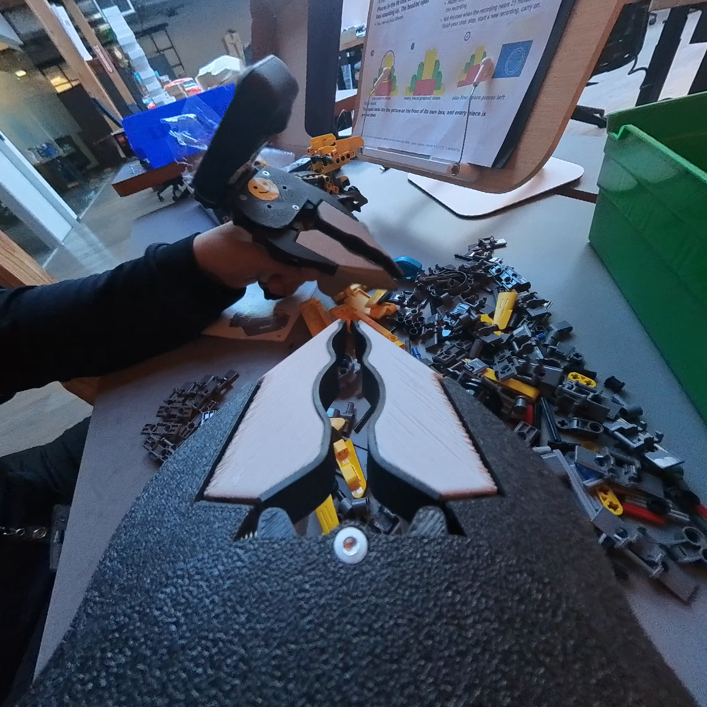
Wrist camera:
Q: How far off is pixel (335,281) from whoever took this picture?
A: Around 28.0 centimetres.
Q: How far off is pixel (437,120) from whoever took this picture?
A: Around 33.8 centimetres.
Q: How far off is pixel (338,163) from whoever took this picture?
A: Around 37.3 centimetres.
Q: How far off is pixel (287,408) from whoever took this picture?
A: Around 8.5 centimetres.
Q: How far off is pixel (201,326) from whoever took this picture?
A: Around 33.7 centimetres.
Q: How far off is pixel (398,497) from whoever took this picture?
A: Around 7.1 centimetres.
